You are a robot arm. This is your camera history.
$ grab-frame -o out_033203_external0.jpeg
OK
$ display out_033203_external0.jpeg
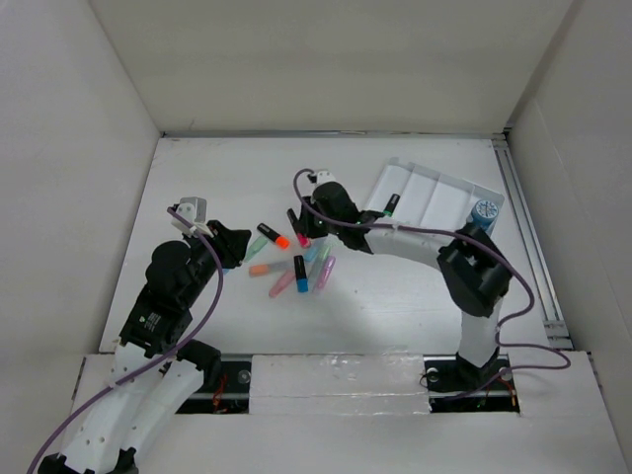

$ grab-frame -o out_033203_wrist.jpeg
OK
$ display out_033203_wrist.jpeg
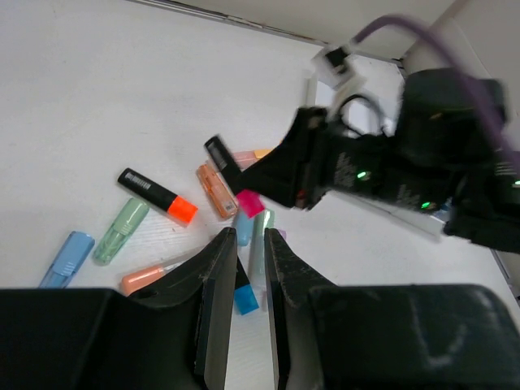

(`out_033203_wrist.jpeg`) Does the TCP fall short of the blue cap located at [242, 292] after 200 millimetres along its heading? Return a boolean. false
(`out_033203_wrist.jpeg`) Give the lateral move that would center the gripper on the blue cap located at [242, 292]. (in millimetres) left 18 millimetres
